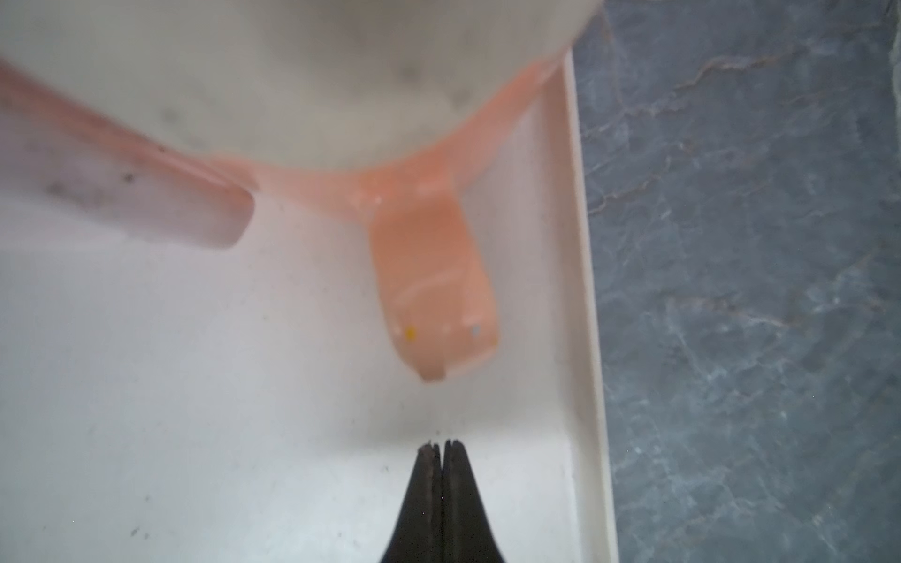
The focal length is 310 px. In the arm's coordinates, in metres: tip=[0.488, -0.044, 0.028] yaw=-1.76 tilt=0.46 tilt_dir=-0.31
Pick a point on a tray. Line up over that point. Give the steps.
Tray: pixel (217, 413)
Going straight down, the gripper lands at: (434, 439)
Error right in the picture ≈ -0.069 m
Error up in the picture ≈ 0.010 m
Picture right, in the arm's axes = (cos(yaw), sin(yaw)) = (cos(-1.76), sin(-1.76)) = (-0.188, -0.982)
Picture up, in the arm's axes = (-sin(yaw), cos(yaw)) = (0.982, -0.188)
Move = error right × picture right + error up × picture up = -0.069 × (-0.188, -0.982) + 0.010 × (0.982, -0.188) = (0.023, 0.066) m
Goal = tip + move = (0.488, -0.044) + (0.023, 0.066) = (0.511, 0.022) m
Length of the move = √(0.023² + 0.066²) = 0.070 m
Already lined up (within 0.02 m)? 0.070 ≥ 0.02, so no
